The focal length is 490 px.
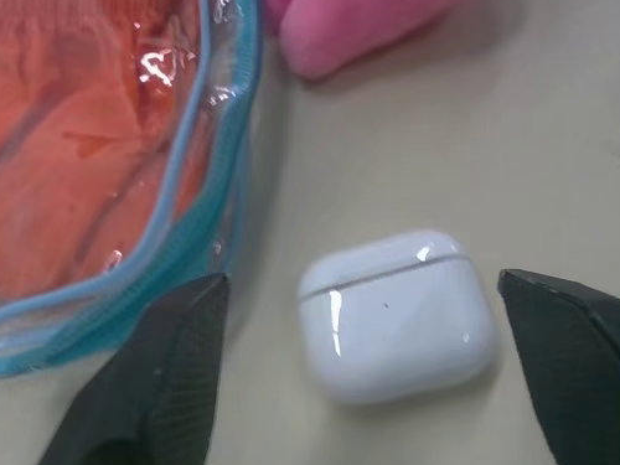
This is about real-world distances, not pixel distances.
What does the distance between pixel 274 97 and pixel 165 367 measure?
15.5 cm

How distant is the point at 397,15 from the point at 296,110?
51mm

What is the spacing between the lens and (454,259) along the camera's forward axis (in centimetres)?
13.3

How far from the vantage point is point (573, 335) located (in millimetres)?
74

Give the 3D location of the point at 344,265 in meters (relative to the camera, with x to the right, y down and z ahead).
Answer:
(0.010, 0.010, 0.139)

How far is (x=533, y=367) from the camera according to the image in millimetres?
87

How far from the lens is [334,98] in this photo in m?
0.195

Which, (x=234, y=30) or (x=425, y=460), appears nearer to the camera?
(x=425, y=460)

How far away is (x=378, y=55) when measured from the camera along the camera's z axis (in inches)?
7.89

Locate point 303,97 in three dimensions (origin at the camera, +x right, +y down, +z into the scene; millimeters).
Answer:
(-3, -54, 198)

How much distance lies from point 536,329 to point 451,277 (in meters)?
0.044

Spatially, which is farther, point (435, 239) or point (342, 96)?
point (342, 96)

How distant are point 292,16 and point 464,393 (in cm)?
14.0

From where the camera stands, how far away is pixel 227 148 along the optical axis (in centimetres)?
15.1

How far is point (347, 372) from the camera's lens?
126mm

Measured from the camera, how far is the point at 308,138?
189 mm

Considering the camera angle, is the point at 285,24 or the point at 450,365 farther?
the point at 285,24

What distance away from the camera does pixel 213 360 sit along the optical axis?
0.086 metres

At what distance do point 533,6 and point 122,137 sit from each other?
0.166 metres

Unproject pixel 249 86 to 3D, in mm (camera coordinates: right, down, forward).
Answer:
(-20, -48, 162)

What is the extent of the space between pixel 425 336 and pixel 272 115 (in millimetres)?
112
